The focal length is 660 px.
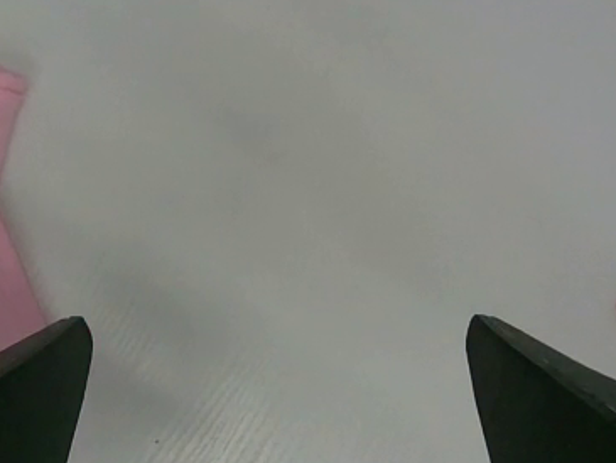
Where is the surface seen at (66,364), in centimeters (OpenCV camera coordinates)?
(-5.0, 2.8, 13.4)

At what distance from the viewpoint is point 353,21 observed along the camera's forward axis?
1.212ft

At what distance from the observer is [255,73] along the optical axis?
34.4 centimetres

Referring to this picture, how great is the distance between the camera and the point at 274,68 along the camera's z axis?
347mm

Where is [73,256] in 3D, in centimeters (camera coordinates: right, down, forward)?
(-10.7, 1.1, 29.6)

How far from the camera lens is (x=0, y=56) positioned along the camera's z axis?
302 mm

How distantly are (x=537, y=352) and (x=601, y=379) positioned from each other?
15 mm

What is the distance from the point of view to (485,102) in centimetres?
39.0

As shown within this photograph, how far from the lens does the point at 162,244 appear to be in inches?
12.24

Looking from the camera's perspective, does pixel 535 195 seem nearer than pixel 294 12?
No

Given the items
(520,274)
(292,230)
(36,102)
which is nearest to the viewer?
(36,102)

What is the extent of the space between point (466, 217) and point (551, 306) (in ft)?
0.239

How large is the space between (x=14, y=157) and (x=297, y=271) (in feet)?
0.472

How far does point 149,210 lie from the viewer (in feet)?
1.024

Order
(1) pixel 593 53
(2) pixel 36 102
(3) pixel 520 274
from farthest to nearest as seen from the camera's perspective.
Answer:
(1) pixel 593 53
(3) pixel 520 274
(2) pixel 36 102

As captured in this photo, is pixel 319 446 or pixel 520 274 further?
pixel 520 274

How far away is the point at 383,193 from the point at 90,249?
0.155 m

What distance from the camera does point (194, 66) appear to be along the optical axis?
0.333m

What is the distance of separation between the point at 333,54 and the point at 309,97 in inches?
1.15

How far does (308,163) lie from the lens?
345 millimetres

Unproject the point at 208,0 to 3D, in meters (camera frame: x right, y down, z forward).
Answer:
(-0.052, -0.119, 0.342)

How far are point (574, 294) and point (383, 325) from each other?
0.126m

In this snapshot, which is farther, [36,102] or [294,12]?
[294,12]
